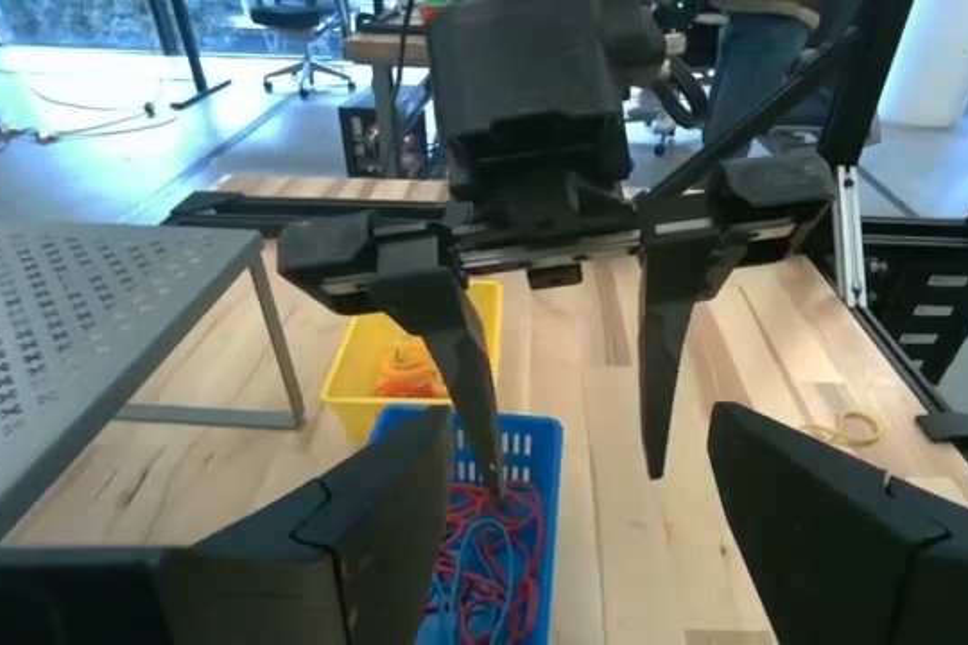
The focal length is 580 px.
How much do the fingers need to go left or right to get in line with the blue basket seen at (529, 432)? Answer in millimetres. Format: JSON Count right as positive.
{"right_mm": -15}

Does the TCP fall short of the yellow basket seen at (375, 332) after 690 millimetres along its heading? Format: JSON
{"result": false}

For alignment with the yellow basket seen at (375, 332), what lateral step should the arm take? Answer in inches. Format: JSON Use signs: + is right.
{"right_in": -5.5}

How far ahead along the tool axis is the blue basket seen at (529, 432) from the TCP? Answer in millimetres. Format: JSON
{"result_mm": 220}

